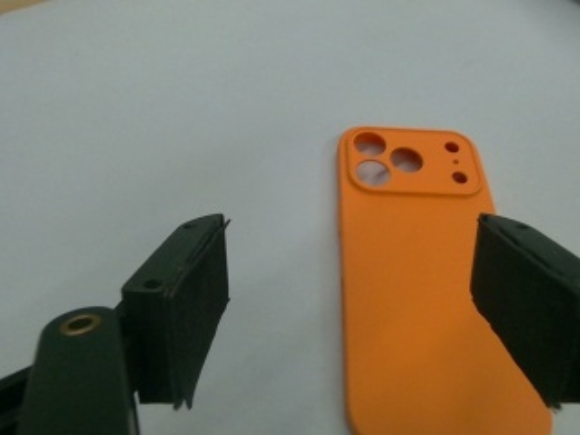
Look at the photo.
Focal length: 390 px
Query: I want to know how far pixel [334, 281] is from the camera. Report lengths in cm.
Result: 17.5 centimetres.
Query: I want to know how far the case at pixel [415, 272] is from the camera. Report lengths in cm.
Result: 16.7 centimetres.
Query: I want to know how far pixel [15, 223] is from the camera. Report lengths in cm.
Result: 18.9 centimetres.
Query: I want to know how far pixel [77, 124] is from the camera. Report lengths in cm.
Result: 22.4 centimetres.
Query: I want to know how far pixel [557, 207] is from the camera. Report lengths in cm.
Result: 19.8 centimetres.
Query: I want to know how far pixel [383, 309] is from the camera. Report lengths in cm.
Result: 15.8 centimetres.
